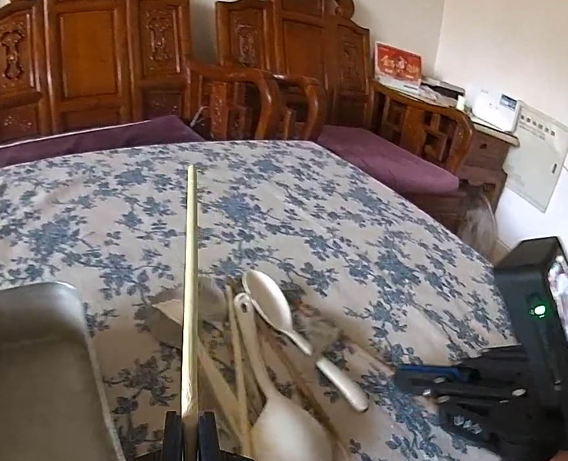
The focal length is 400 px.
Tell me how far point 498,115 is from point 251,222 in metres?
1.71

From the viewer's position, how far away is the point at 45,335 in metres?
0.26

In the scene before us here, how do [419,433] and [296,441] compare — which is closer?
[296,441]

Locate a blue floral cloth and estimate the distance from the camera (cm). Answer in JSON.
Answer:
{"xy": [322, 208], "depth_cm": 56.8}

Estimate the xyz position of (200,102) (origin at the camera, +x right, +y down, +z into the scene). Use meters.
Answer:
(-0.249, -0.428, 1.247)

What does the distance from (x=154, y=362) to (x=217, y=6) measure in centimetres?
139.3

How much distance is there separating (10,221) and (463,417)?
50.0cm

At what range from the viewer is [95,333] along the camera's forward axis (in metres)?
0.28

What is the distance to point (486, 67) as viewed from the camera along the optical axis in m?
1.72

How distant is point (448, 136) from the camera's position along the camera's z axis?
1411mm

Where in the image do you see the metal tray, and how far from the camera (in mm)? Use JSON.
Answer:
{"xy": [3, 403], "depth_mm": 200}

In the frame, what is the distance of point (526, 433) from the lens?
6.50 inches

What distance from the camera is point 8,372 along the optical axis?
0.728 ft

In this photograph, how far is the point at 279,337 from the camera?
320mm

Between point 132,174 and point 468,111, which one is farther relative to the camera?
point 468,111

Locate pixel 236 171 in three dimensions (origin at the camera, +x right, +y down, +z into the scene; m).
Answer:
(-0.073, -0.095, 0.637)

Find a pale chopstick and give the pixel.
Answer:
(190,299)

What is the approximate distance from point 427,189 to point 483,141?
613mm

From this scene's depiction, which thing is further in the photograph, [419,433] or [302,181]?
[302,181]

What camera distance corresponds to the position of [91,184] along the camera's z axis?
52.3 centimetres
